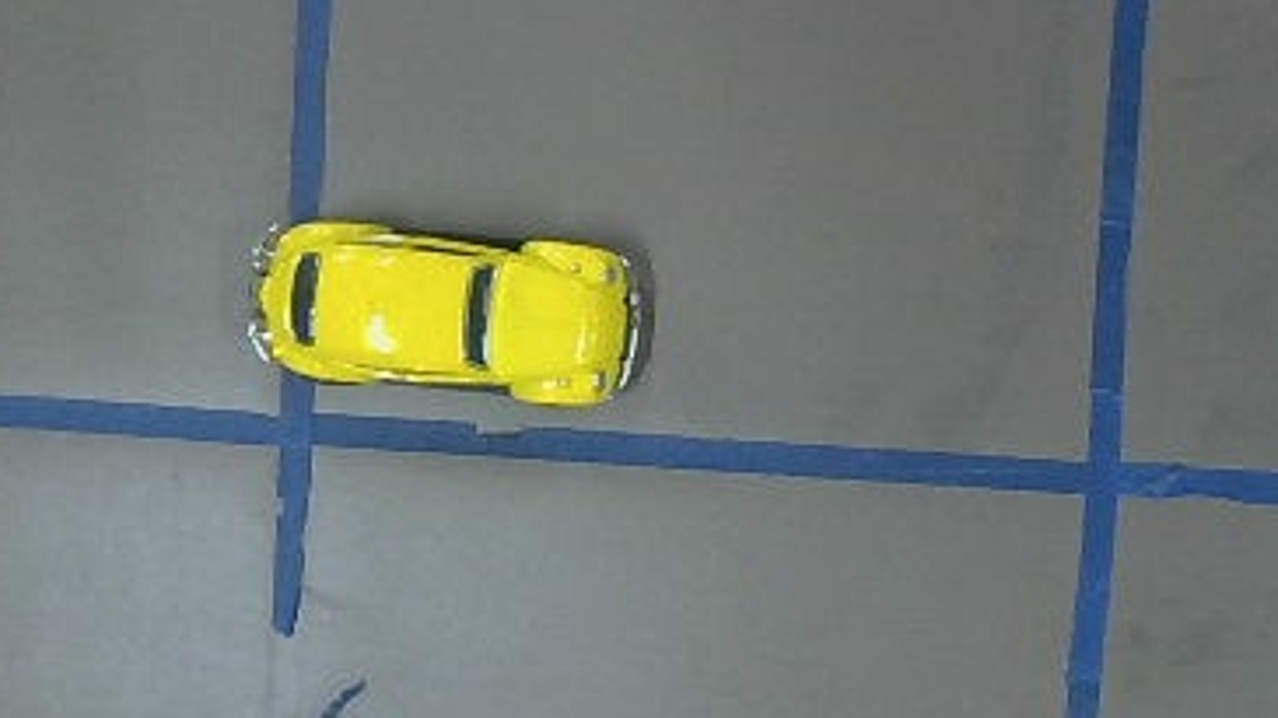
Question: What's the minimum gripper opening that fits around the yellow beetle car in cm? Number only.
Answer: 4.1

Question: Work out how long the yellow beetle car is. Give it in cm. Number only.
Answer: 11.2

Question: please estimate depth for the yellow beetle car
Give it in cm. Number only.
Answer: 46.1

